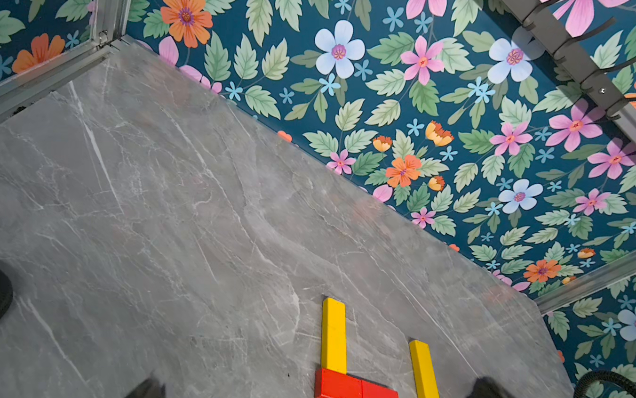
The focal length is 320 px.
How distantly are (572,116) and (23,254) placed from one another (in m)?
0.801

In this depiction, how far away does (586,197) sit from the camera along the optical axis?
65.7cm

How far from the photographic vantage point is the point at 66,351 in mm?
260

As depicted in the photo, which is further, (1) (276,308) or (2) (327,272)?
(2) (327,272)

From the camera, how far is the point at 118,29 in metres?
0.539

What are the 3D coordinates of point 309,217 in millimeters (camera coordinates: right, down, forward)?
(-14, 31, 524)

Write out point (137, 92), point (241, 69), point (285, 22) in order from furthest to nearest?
point (241, 69), point (285, 22), point (137, 92)

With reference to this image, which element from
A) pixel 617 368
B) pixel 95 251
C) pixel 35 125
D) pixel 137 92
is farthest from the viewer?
pixel 617 368

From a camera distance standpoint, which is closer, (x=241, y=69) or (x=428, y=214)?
(x=241, y=69)

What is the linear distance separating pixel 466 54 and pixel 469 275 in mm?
444

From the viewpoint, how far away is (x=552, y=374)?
66.3cm

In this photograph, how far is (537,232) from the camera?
0.714m

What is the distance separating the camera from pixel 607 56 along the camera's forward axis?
512mm

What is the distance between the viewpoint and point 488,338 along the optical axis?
60.6 centimetres

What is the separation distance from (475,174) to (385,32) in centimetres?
32.2

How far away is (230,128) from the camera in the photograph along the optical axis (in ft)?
1.818

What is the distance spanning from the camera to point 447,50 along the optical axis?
531 millimetres

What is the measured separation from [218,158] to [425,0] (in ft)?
1.286

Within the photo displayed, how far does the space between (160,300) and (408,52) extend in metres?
0.499

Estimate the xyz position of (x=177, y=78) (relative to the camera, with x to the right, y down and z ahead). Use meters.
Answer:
(-0.240, -0.192, 0.559)

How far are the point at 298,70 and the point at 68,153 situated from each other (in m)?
0.357

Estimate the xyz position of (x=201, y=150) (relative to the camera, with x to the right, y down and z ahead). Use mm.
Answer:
(-175, -67, 483)

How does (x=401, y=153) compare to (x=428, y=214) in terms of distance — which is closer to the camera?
(x=401, y=153)
